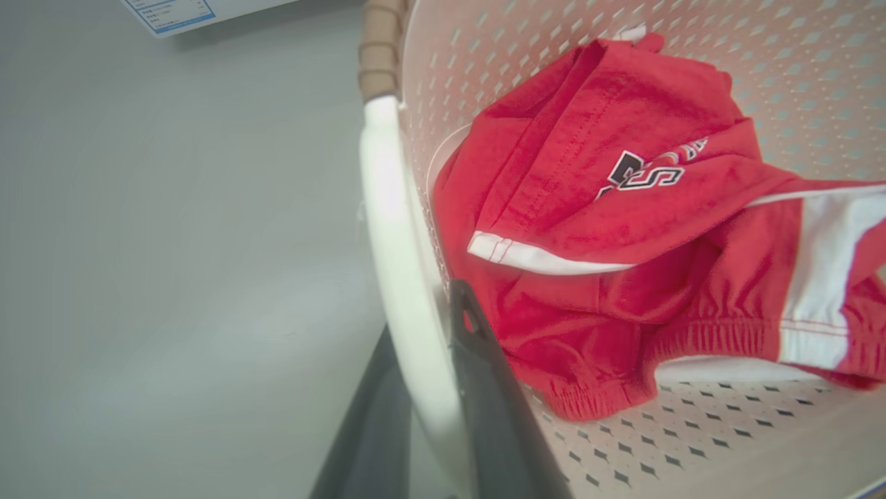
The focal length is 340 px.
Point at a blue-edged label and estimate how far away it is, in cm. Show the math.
Location: (161, 19)
Edge pixels: (140, 16), (214, 16)
Apparent span = 214 - 140 = 74 px
True span: about 7.6 cm
Depth = focal length * true span / apparent span = 340 * 7.6 / 74 = 34.9 cm
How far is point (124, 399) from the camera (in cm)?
36.0
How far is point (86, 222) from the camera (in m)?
0.362
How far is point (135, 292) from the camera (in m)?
0.367
